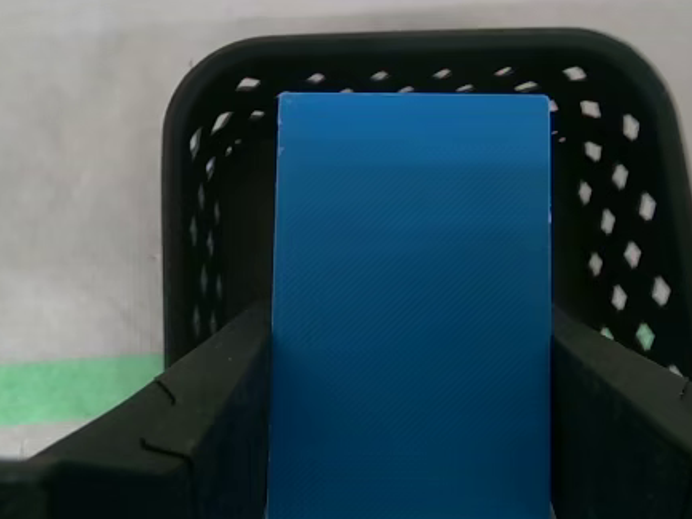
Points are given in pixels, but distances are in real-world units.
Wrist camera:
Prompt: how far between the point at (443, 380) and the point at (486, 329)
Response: roughly 0.9 cm

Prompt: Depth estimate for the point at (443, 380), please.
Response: 9.0 cm, roughly.

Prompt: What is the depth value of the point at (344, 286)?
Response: About 9.0 cm from the camera.

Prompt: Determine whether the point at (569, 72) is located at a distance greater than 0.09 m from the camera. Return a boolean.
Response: True

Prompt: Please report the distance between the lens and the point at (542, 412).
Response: Maybe 8.9 cm.

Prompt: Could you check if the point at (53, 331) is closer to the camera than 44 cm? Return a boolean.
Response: True

